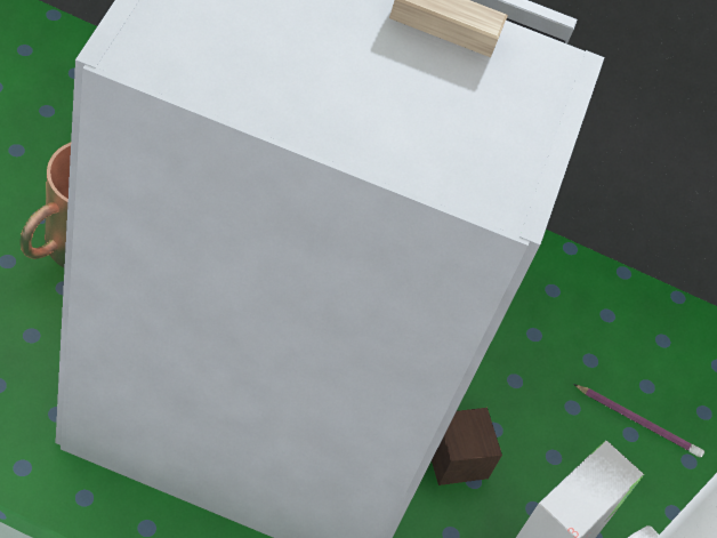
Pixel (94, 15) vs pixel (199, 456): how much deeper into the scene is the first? 619 mm
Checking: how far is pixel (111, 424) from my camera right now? 1177 mm
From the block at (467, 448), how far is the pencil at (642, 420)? 197 mm
